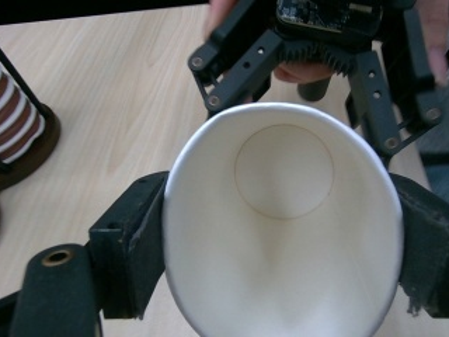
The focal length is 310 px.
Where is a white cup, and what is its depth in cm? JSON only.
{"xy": [284, 214], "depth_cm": 13.3}
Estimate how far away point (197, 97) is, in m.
0.31
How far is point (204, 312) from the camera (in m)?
0.08
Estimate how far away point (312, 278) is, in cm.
9.7
